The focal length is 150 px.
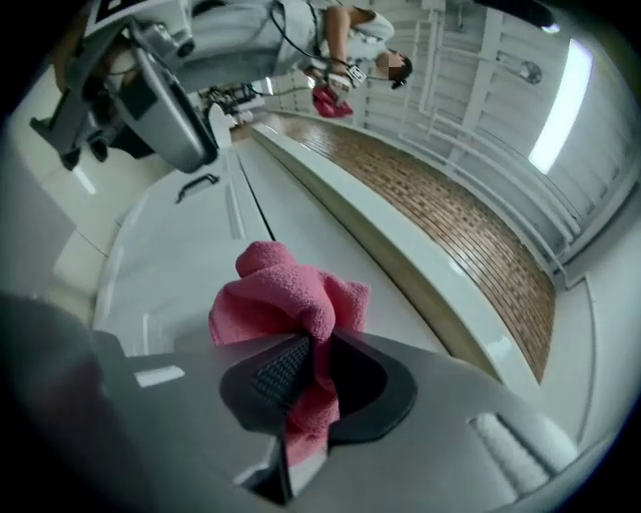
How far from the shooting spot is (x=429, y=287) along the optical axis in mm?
112

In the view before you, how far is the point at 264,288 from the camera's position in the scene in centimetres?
9.8

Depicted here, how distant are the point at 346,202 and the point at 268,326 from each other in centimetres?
15.1

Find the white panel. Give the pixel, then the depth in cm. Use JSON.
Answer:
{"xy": [180, 250], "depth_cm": 19.3}

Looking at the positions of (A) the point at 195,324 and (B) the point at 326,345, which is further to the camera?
(A) the point at 195,324

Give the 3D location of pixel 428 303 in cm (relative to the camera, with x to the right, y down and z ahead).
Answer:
(9.6, 4.4, 11.8)

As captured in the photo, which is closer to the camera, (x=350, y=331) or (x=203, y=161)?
(x=350, y=331)

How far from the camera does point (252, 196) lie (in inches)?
9.84

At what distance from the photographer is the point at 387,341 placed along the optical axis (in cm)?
7.8

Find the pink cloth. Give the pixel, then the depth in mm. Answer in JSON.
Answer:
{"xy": [285, 301], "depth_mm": 96}

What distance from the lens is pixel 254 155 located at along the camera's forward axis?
36.9 centimetres

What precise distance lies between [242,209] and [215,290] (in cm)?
13.9

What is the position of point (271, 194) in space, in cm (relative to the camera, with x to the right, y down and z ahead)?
(-8.8, -10.4, 24.7)

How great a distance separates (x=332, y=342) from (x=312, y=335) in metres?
0.015

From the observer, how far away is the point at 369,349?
70mm

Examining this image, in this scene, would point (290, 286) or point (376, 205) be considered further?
point (376, 205)

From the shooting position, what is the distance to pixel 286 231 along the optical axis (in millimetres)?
197

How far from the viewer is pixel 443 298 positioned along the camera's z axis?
10.2 centimetres

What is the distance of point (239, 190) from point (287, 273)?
0.258 metres
